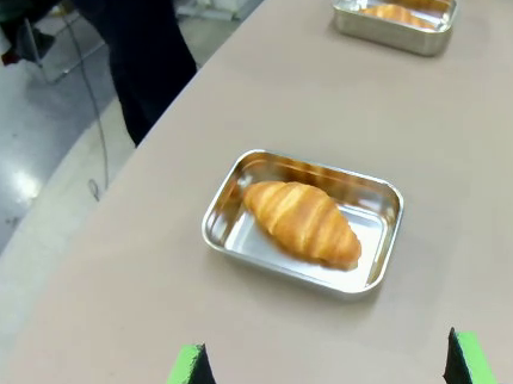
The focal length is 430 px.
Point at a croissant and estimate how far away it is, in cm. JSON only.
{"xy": [297, 212], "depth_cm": 43.5}
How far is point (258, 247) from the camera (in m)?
0.466
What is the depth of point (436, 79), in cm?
59.0
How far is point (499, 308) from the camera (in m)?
0.426
